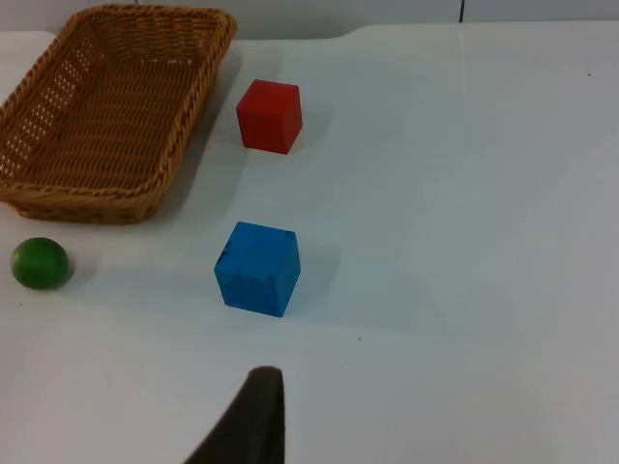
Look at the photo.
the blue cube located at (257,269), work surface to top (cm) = 5.1
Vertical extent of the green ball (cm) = 4.0
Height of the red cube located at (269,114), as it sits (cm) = 4.8
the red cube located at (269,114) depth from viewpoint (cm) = 54.9
